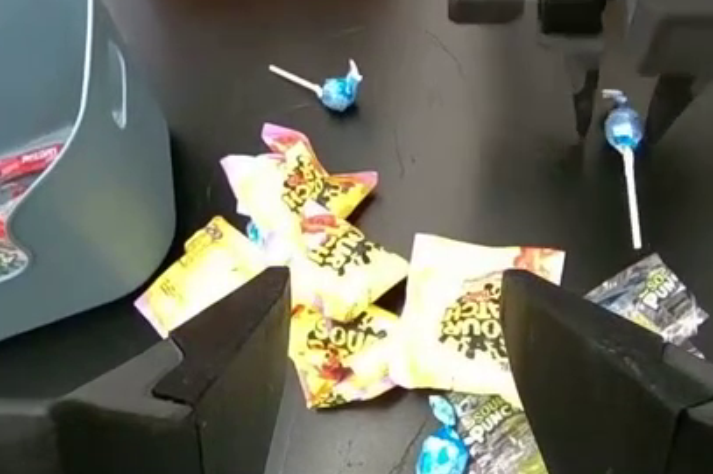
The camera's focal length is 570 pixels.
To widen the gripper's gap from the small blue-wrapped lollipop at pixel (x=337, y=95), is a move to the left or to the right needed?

right

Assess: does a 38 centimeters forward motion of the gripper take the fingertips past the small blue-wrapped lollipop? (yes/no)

yes

